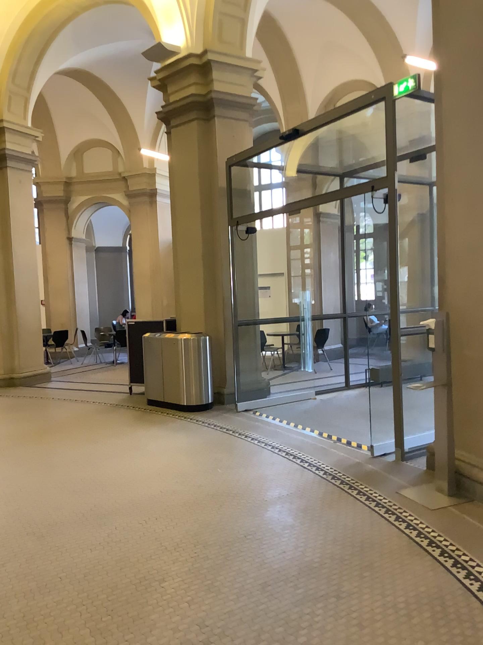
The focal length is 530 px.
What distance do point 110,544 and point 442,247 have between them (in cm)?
309

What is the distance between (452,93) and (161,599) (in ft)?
12.5

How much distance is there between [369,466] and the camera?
4465mm

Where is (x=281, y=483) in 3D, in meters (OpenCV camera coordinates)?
(0.32, 1.32, 4.19)

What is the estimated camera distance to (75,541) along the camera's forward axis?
333cm

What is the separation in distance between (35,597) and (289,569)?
133cm

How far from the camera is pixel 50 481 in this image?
4402 millimetres

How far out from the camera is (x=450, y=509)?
3609 millimetres

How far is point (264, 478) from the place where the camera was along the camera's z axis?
4.32m

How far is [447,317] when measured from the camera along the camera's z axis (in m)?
3.89

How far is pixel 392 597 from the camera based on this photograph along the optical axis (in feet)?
8.59

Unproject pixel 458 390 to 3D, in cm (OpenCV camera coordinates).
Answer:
(154, 53, 379)

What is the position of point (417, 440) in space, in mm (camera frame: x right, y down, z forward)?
(1562, 1105, 4715)

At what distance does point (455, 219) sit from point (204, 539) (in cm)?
284

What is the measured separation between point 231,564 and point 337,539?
26.9 inches

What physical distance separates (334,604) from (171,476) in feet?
6.98

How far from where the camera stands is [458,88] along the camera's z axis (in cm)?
387

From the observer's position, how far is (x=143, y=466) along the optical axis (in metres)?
4.70
